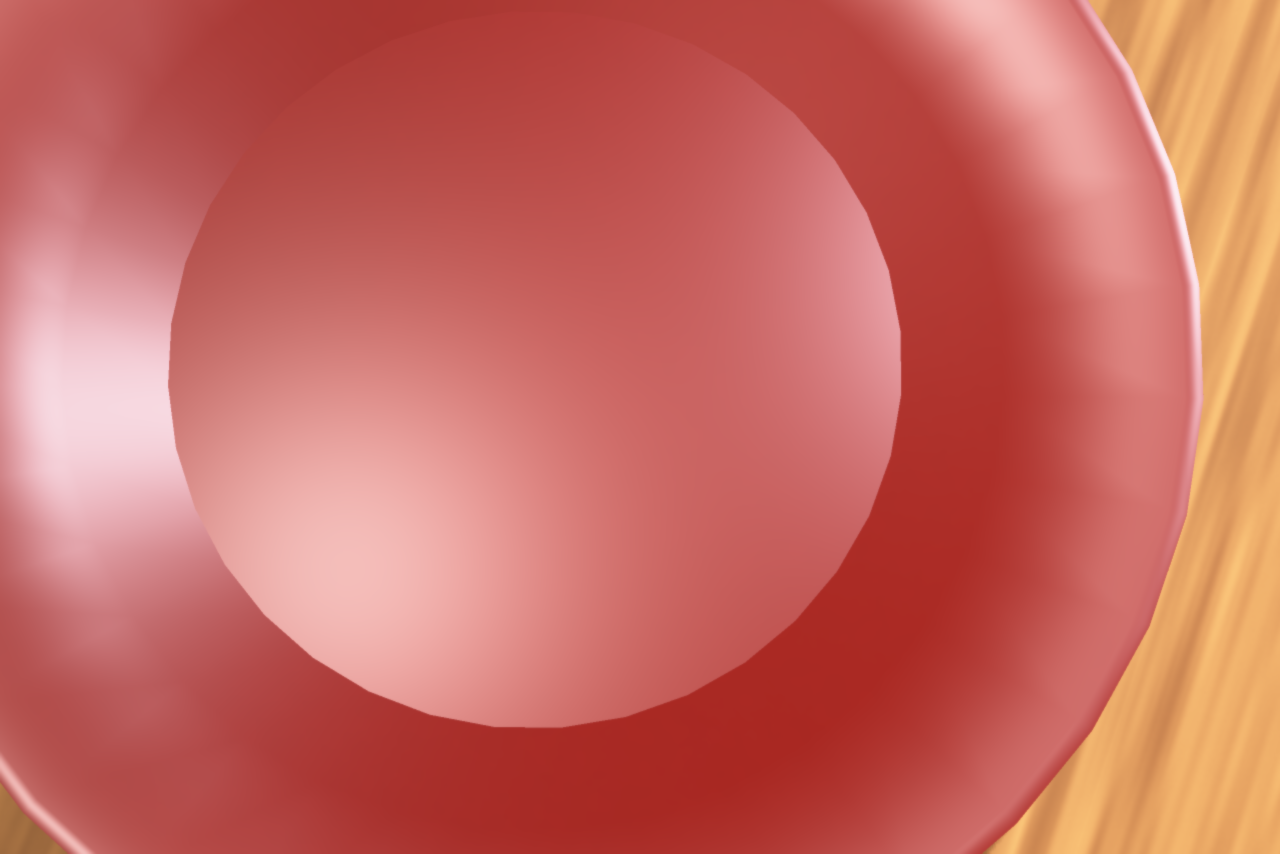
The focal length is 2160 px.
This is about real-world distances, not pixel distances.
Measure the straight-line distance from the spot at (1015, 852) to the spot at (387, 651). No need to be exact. 11 centimeters
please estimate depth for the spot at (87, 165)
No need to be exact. 37 centimeters
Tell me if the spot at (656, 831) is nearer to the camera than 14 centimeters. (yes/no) No
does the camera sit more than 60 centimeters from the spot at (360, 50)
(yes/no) No
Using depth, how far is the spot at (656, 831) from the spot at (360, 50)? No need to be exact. 15 centimeters
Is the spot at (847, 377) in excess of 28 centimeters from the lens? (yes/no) Yes
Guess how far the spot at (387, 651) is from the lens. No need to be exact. 36 centimeters
